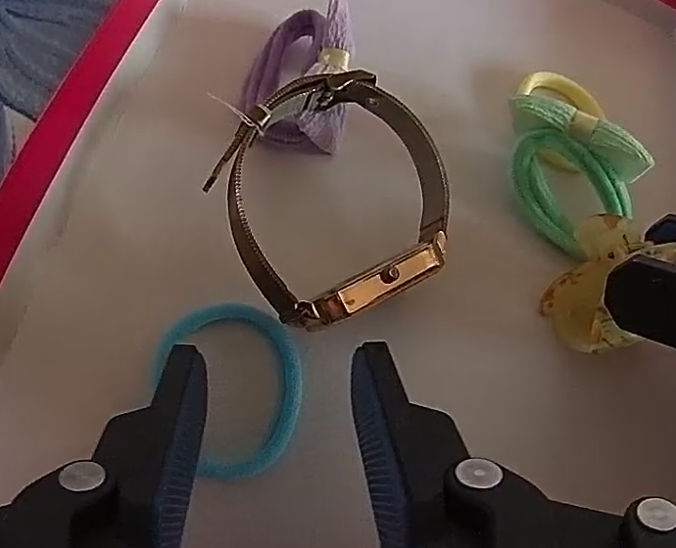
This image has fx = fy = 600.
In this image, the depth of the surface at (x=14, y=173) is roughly 0.12 m.
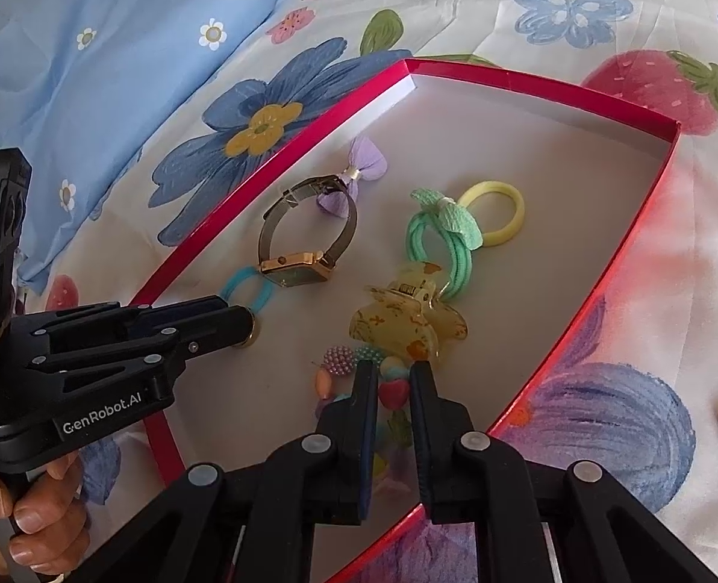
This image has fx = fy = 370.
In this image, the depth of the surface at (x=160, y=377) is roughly 0.11 m.
